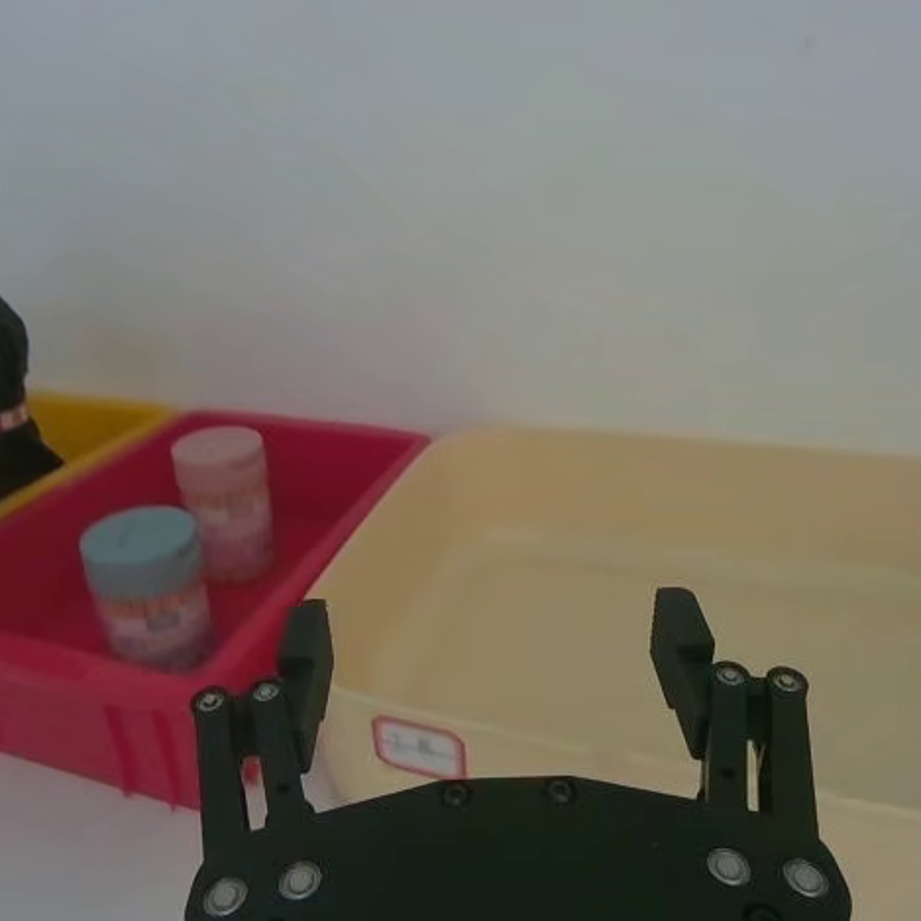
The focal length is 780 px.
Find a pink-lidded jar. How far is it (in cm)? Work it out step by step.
Pixel: (218, 460)
Edge pixels: (213, 429), (243, 579)
Apparent span = √((243 - 213)² + (579 - 429)²) = 153 px
Physical span ≈ 8.8 cm
Depth = focal length · physical span / apparent span = 780 · 8.8 / 153 = 44.9 cm
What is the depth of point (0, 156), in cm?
50.1
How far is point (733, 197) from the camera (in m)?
0.39
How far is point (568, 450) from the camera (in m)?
0.46
